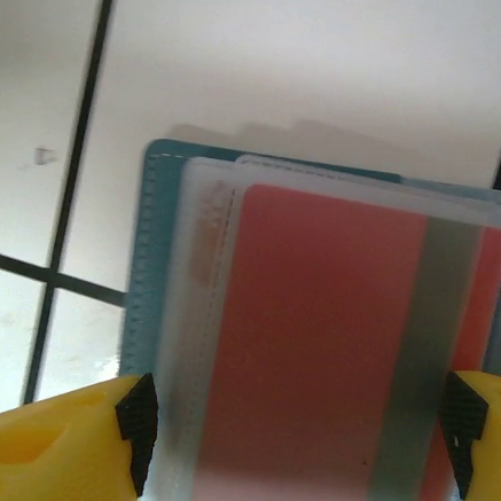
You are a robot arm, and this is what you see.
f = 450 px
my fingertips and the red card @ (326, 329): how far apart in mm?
about 16 mm
